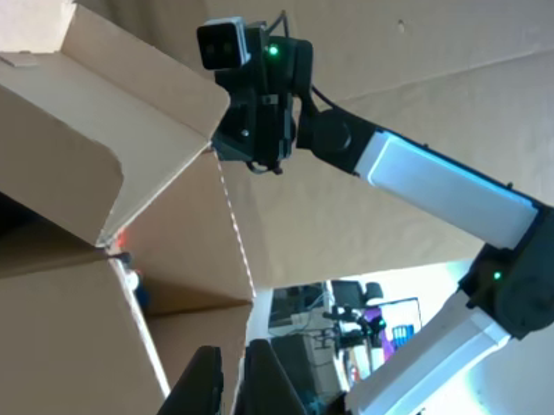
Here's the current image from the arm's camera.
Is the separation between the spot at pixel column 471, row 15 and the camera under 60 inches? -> Yep.
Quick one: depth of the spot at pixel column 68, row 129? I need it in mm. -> 138 millimeters.
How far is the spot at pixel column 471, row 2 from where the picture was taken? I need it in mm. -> 876 millimeters.
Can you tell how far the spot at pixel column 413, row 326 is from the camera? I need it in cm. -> 295 centimeters.
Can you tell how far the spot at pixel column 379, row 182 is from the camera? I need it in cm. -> 49 centimeters.
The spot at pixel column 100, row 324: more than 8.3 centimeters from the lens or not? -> Yep.
